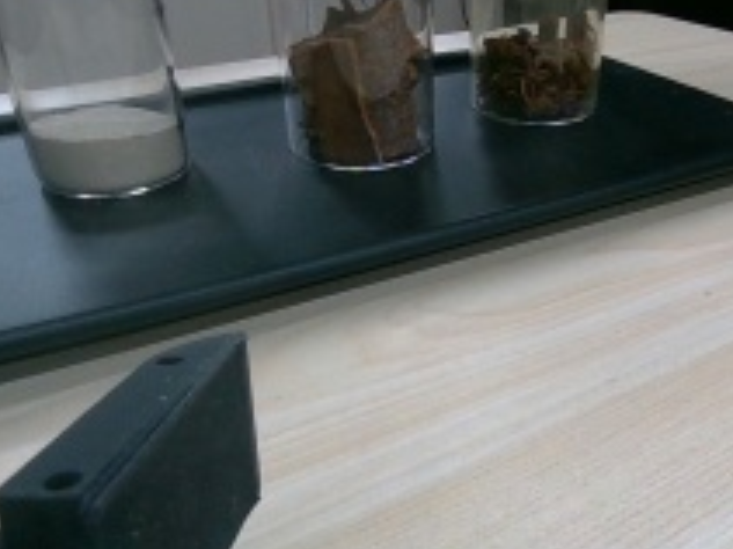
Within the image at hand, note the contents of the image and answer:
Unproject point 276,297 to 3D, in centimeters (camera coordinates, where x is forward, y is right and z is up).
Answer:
(25.6, -2.8, -0.8)

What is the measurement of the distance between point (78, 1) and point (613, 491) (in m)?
0.230

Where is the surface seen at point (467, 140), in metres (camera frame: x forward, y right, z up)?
(0.348, 0.047, 0.061)

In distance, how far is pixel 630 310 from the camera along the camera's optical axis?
23.6 cm

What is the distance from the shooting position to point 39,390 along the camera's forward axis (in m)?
0.220

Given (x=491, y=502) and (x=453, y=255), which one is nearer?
(x=491, y=502)

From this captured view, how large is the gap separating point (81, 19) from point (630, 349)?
21.0cm

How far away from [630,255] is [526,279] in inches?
1.73

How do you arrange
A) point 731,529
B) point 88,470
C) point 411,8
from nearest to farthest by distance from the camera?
1. point 88,470
2. point 731,529
3. point 411,8

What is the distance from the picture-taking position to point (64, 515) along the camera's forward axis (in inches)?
2.60

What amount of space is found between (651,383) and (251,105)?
0.268m

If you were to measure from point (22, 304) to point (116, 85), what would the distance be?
8.9 cm

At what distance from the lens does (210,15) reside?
1650 millimetres

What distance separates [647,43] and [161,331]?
456 mm

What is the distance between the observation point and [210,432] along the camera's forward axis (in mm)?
90

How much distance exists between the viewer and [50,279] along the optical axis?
0.836ft

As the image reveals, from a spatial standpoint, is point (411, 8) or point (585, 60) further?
point (585, 60)

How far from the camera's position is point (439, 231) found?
0.260 metres

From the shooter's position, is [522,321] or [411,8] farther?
[411,8]

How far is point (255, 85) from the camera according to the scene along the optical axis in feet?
1.357

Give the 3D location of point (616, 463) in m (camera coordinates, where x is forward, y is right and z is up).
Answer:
(0.176, 0.061, -0.047)

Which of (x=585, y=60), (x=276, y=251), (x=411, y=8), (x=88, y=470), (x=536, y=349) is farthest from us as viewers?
(x=585, y=60)

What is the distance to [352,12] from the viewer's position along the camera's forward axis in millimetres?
290
